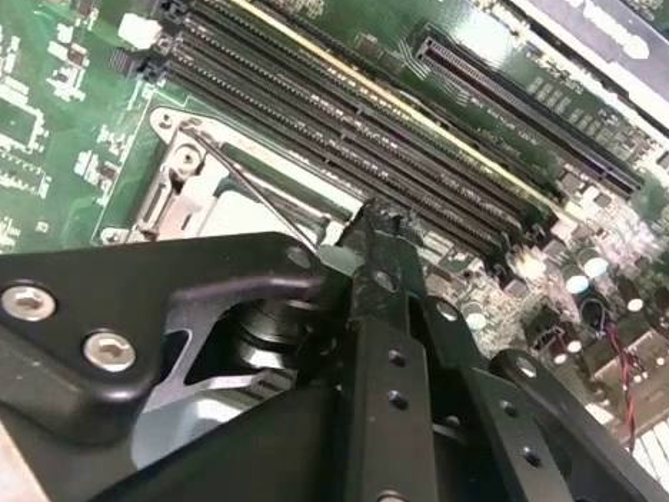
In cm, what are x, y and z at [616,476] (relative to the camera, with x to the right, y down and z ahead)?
(4.6, 3.7, 9.0)

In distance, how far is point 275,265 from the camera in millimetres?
104

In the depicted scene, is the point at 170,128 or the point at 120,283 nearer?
the point at 120,283

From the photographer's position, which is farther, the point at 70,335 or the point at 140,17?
the point at 140,17

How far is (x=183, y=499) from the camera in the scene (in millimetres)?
60

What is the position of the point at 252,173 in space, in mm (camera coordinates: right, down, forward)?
(-28, -27, 199)

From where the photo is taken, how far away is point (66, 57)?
0.185 metres

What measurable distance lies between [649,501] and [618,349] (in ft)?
0.490

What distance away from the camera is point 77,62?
0.605ft

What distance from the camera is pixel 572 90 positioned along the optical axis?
0.182 metres

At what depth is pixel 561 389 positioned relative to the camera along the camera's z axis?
0.110 metres

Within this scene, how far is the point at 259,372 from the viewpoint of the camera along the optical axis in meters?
0.107

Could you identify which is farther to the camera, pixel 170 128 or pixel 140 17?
pixel 170 128

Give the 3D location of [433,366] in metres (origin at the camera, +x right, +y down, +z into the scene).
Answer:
(0.018, 0.021, 0.103)

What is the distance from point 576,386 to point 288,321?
0.170 metres

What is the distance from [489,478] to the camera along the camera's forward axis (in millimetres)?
77

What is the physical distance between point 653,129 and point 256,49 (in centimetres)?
11.5

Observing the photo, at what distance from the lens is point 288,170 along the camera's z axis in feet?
0.658

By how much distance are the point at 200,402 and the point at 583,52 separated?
0.730ft

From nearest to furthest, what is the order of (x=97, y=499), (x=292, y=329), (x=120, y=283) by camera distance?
(x=97, y=499), (x=120, y=283), (x=292, y=329)

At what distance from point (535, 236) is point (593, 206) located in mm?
29

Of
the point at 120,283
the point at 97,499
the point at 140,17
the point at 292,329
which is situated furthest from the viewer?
the point at 140,17

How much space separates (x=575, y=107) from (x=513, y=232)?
0.154 feet
